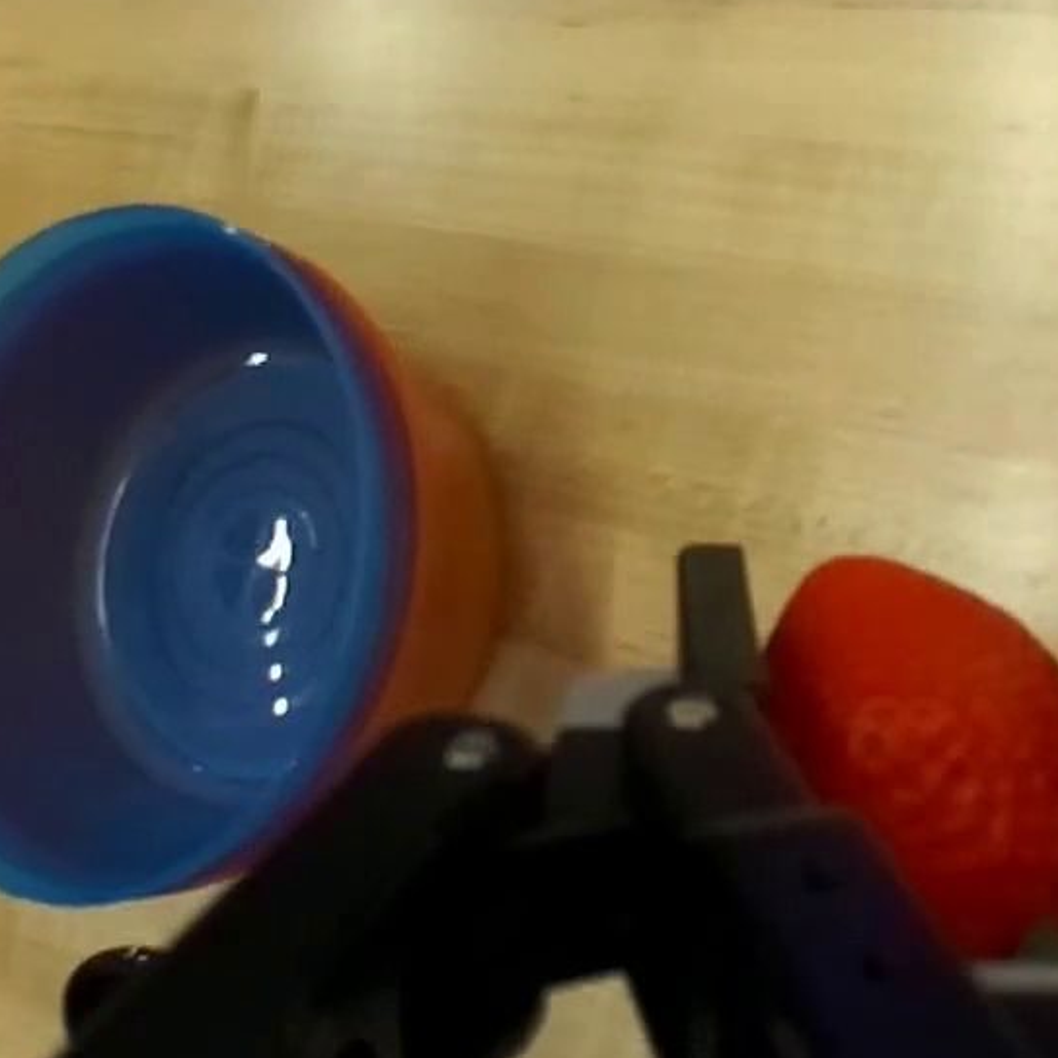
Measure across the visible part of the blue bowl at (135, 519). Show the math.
True span ≈ 11.8 cm
Opposite edges: (73, 904), (188, 210)
Apparent span = √((188 − 73)² + (904 − 210)²) = 703 px
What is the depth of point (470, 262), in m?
0.294
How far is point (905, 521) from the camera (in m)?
0.248
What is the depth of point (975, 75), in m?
0.254
